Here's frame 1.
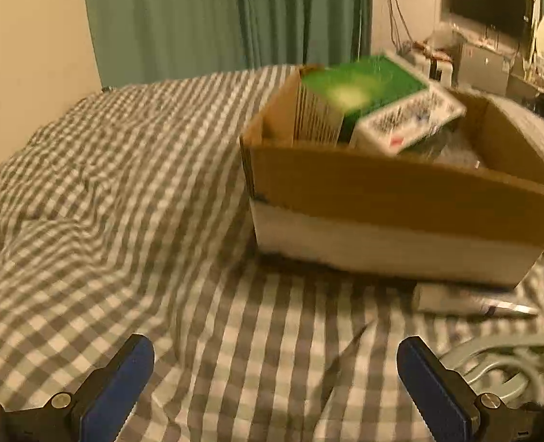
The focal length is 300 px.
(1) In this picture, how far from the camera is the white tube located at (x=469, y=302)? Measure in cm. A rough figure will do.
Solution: 17 centimeters.
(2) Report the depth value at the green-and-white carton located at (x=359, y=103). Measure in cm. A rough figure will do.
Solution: 16 centimeters.
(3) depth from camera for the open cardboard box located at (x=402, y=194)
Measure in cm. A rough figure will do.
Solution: 15 centimeters.
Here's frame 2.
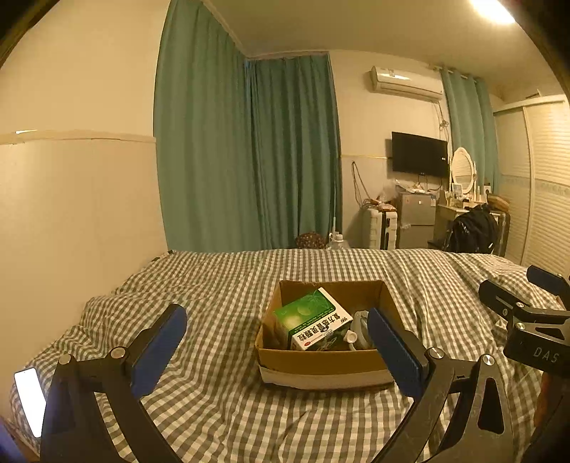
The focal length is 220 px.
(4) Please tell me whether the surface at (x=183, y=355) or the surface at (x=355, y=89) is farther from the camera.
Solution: The surface at (x=355, y=89).
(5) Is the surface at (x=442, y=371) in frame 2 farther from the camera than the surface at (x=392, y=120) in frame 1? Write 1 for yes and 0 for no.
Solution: 0
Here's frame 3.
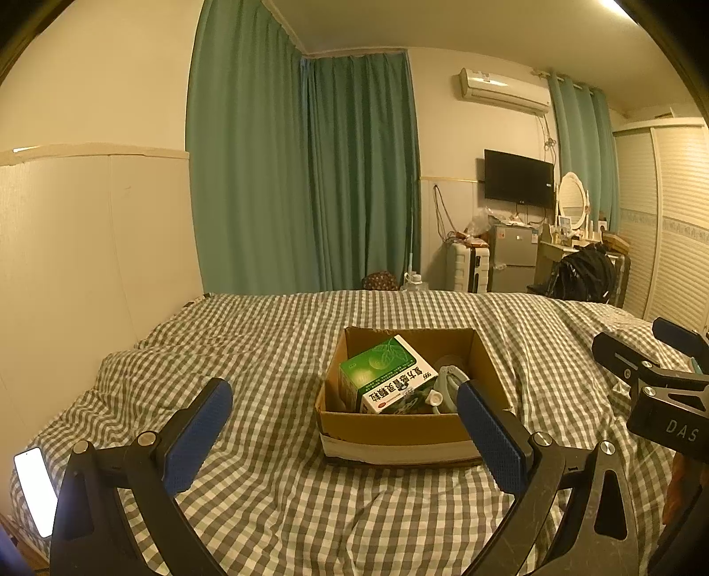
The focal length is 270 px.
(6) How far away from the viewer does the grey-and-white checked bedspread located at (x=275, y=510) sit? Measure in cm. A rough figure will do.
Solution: 22 centimeters.
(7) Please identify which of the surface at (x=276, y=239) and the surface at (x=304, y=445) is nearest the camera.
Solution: The surface at (x=304, y=445).
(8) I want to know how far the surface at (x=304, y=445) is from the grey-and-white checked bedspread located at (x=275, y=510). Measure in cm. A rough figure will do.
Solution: 11 centimeters.
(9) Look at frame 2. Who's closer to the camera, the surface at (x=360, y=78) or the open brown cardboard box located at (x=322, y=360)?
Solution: The open brown cardboard box located at (x=322, y=360).
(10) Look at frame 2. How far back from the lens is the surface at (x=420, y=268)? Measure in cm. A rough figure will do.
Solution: 55 centimeters.
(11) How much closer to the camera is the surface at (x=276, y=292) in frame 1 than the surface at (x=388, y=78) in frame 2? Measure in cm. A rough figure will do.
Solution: 138 centimeters.
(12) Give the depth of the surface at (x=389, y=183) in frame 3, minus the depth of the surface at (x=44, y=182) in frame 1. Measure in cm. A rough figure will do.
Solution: 193 centimeters.
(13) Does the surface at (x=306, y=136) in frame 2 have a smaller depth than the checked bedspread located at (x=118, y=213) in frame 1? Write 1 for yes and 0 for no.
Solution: 0
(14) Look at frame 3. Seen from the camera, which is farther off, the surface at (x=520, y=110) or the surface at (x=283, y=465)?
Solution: The surface at (x=520, y=110).
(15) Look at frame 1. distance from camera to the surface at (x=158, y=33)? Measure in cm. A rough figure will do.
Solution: 92 centimeters.
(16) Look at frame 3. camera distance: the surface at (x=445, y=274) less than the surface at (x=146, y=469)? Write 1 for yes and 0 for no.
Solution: 0
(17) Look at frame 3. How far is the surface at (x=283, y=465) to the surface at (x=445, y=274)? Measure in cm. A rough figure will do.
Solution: 225 centimeters.
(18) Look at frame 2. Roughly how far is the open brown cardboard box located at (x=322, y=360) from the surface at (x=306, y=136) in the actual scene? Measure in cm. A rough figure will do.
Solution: 235 centimeters.
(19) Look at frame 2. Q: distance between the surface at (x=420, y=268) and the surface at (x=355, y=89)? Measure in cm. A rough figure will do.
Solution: 224 centimeters.
